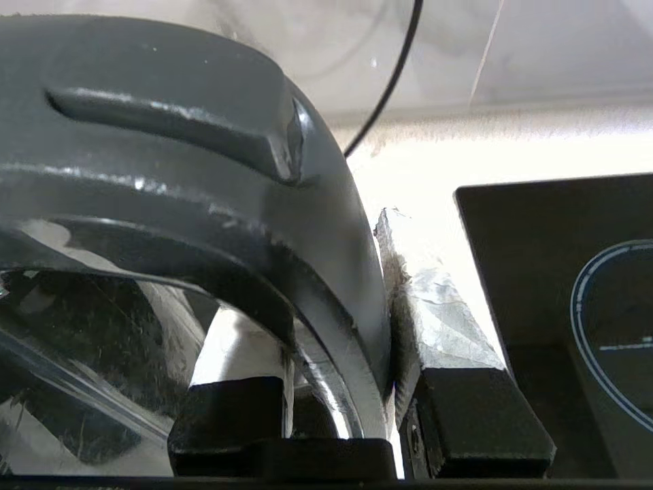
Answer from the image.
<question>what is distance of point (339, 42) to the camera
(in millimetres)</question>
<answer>369 mm.</answer>
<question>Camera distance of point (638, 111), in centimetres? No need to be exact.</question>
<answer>It's about 47 cm away.</answer>
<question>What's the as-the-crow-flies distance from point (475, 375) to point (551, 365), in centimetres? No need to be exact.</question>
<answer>approx 32 cm</answer>
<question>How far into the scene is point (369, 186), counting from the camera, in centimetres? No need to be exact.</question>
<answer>The depth is 47 cm.</answer>
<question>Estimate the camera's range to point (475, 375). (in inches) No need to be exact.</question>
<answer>Somewhere near 3 in.</answer>
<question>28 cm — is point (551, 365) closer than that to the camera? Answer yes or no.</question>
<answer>No</answer>
